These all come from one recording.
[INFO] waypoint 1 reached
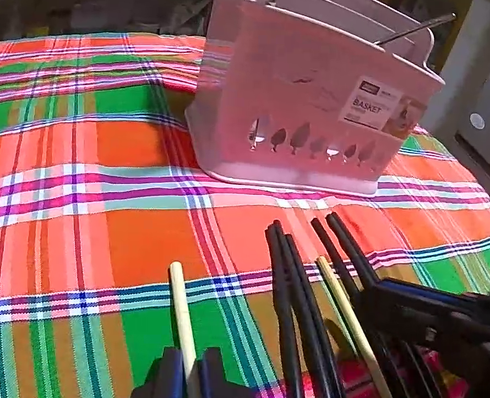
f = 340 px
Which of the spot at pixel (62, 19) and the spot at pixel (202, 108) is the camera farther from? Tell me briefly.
The spot at pixel (62, 19) is deeper.
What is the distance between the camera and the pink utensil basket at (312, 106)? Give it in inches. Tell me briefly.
The pink utensil basket at (312, 106) sits about 7.6 in away.
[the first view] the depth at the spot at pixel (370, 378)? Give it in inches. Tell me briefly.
Looks like 5.3 in.
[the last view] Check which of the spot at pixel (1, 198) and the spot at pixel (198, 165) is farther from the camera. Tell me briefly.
The spot at pixel (198, 165), by depth.
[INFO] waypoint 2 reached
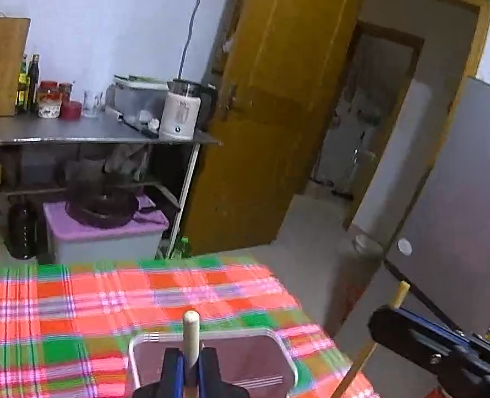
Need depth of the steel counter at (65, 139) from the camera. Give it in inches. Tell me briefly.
Around 41.0 in.
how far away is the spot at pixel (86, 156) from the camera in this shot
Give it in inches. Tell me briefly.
I'd say 57.8 in.
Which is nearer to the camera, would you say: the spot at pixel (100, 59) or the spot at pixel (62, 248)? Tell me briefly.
That would be the spot at pixel (62, 248).
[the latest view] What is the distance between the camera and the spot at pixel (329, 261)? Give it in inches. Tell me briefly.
Depth: 98.2 in.
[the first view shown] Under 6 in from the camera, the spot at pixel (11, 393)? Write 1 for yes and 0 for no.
1
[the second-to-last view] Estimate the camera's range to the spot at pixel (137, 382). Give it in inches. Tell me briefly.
Its depth is about 4.1 in.
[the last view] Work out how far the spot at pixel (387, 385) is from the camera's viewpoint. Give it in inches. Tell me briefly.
It's 45.9 in away.
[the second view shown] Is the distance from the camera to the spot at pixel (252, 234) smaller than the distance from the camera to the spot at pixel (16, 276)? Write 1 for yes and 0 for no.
0
